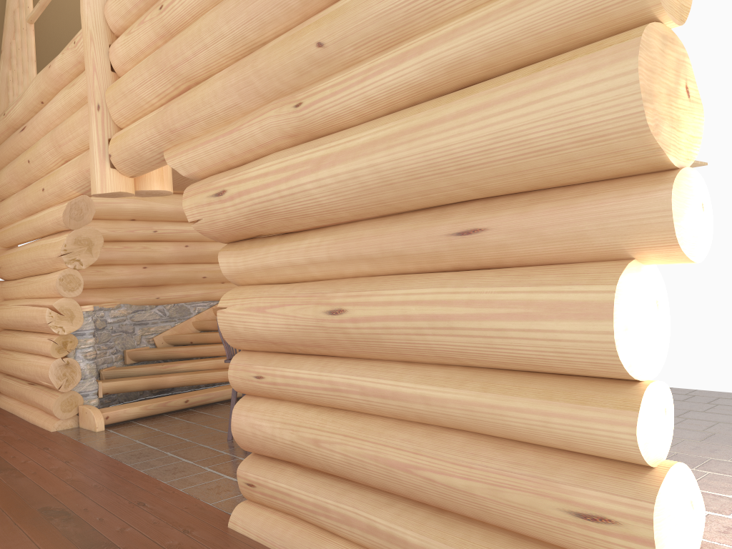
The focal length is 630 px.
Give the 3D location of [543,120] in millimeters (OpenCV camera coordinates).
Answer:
(671, -582, 2396)

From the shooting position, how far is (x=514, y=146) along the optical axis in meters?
2.51

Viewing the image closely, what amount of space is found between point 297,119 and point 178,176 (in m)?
4.52

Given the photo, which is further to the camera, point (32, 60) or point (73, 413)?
point (32, 60)

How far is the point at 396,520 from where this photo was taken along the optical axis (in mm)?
3197

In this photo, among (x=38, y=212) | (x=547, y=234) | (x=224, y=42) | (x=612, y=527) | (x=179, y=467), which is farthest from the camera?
(x=38, y=212)

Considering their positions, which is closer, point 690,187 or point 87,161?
point 690,187

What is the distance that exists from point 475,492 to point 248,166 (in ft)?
8.18

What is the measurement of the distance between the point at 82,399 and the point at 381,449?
237 inches

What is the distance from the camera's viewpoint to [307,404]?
388cm

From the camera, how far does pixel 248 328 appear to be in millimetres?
4114

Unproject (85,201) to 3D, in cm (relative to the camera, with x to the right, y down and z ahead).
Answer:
(-316, -83, 715)

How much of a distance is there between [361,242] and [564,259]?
1.19 meters

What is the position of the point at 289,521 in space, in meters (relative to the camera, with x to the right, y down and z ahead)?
(-0.48, 1.53, 3.92)

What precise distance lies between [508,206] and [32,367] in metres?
7.64

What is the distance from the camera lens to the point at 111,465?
6026 millimetres

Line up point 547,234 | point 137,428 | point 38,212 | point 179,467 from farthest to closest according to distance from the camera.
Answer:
point 38,212, point 137,428, point 179,467, point 547,234

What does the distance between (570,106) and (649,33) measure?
341 mm

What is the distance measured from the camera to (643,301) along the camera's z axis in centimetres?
238

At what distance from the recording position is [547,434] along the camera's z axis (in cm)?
250

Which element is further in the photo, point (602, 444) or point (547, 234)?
point (547, 234)

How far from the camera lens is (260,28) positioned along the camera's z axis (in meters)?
4.06

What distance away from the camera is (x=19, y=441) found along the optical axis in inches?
288
